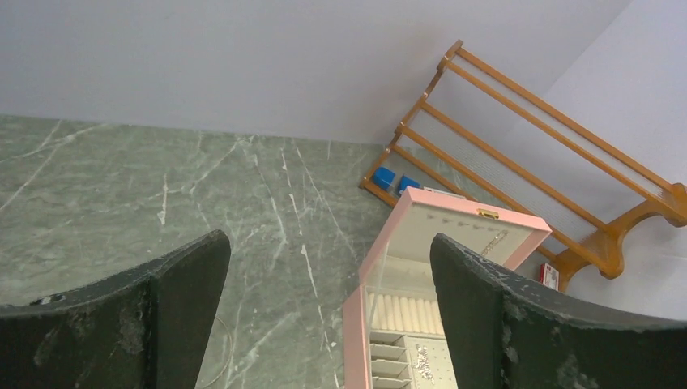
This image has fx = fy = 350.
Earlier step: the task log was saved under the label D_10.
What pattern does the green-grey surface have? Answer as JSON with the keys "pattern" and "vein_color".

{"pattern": "marble veining", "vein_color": "white"}

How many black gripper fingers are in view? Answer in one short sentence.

There are two black gripper fingers in view.

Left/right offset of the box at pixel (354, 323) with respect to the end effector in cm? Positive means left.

-2.3

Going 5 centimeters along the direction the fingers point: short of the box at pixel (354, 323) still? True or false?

True

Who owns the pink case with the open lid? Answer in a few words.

Can't tell from the photo.

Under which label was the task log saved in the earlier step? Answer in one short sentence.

The task log was saved under the label D_10.

